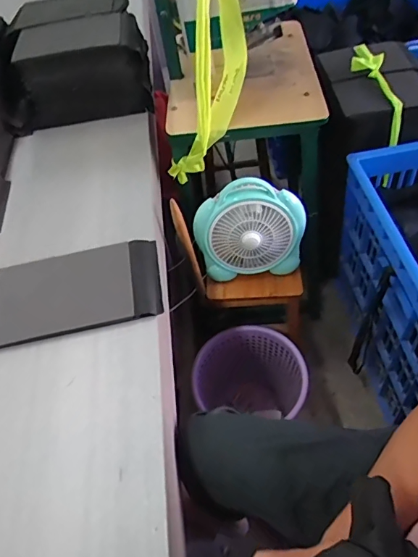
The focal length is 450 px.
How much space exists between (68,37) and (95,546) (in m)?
0.890

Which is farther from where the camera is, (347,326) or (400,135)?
(347,326)

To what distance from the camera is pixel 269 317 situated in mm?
1393

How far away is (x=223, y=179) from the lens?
1.799 metres

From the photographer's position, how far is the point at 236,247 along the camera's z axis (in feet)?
3.248

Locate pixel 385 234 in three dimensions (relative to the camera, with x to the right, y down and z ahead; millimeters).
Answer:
(365, -92, 926)

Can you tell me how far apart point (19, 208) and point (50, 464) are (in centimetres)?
48.9

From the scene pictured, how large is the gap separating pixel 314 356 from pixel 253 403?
0.224 metres

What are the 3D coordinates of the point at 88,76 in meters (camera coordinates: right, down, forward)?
(-0.247, -0.413, 0.916)

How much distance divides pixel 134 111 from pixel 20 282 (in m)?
0.500

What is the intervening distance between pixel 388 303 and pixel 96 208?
0.661 m

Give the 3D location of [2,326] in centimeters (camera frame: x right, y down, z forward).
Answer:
(-30.4, 7.0, 66.5)

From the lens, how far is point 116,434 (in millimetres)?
566

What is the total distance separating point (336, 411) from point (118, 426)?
87.2 cm

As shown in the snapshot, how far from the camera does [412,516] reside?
0.420m

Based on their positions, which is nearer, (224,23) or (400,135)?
(224,23)

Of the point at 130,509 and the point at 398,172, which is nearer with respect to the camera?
the point at 130,509

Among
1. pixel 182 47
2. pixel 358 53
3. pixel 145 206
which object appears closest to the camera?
pixel 145 206

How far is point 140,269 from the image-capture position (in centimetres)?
70.6

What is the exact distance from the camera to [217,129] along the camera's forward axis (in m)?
0.900

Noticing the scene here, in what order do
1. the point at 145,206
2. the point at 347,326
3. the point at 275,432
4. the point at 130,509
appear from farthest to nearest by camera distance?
the point at 347,326 > the point at 145,206 > the point at 275,432 > the point at 130,509

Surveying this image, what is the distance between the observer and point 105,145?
0.913m

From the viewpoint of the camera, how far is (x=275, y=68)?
1.026 m
